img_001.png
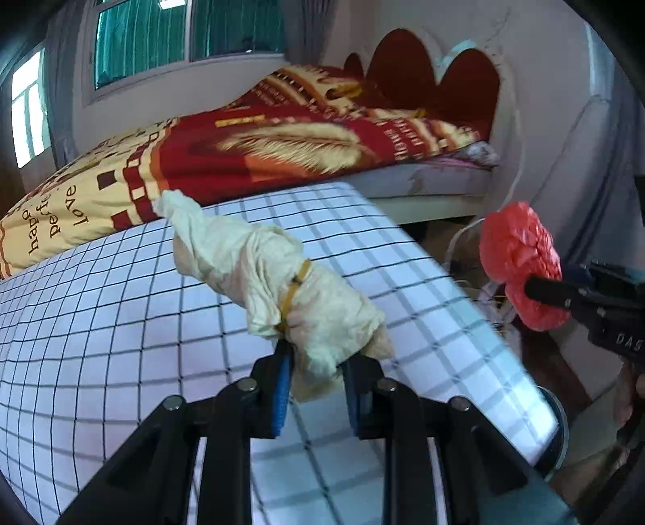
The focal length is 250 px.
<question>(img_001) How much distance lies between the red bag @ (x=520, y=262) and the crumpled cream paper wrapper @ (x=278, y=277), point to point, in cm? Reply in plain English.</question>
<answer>The red bag @ (x=520, y=262) and the crumpled cream paper wrapper @ (x=278, y=277) are 15.6 cm apart.</answer>
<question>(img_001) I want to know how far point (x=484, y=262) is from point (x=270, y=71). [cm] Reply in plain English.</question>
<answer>The distance separating point (x=484, y=262) and point (x=270, y=71) is roughly 194.8 cm.</answer>
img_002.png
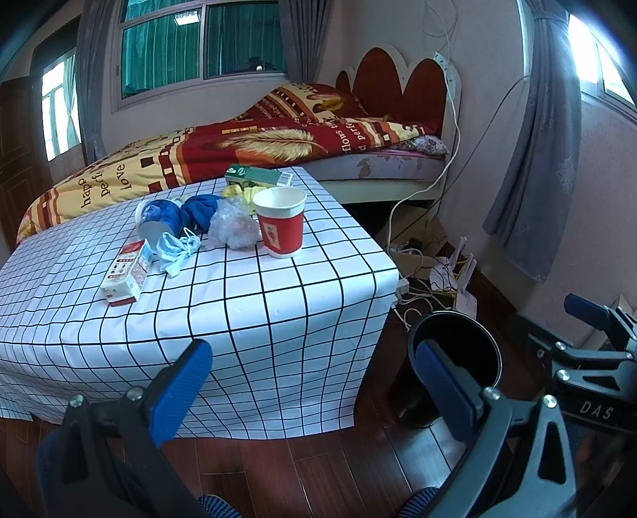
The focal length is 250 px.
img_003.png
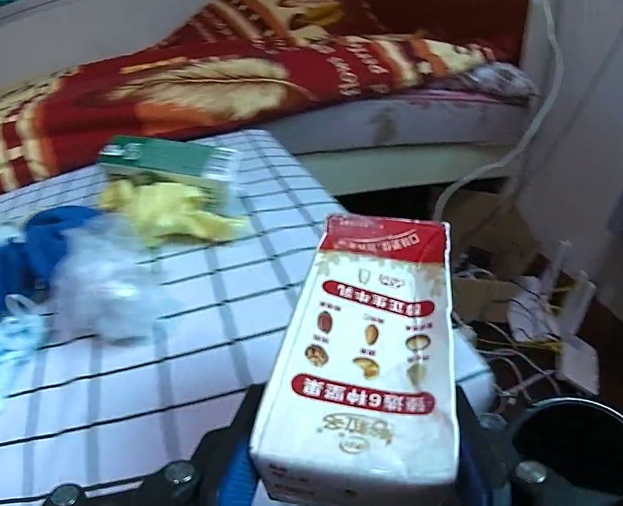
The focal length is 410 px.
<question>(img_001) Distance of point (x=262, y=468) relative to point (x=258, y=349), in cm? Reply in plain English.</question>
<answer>Point (x=262, y=468) lies at a distance from point (x=258, y=349) of about 10.3 cm.</answer>
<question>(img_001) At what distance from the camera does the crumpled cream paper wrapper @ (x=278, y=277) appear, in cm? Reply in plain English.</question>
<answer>From where the picture was taken, the crumpled cream paper wrapper @ (x=278, y=277) is about 9.1 cm away.</answer>
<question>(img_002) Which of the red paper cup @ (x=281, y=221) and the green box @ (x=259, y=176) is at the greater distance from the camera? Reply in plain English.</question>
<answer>Looking at the red paper cup @ (x=281, y=221) and the green box @ (x=259, y=176), the one further back is the green box.</answer>
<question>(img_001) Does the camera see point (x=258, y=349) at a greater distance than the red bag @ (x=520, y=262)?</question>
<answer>yep</answer>
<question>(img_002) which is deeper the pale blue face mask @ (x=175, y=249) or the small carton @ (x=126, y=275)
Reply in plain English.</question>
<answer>Of the pale blue face mask @ (x=175, y=249) and the small carton @ (x=126, y=275), the camera is farther from the pale blue face mask.</answer>
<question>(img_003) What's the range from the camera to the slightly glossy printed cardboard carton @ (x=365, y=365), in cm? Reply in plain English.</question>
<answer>The z-distance from the camera to the slightly glossy printed cardboard carton @ (x=365, y=365) is 10.7 cm.</answer>
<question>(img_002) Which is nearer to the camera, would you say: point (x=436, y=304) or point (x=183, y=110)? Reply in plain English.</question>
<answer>From the camera's viewpoint, the closer of point (x=436, y=304) and point (x=183, y=110) is point (x=436, y=304).</answer>
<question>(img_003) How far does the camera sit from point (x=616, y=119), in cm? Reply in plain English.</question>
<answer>The z-distance from the camera to point (x=616, y=119) is 67.6 cm.</answer>
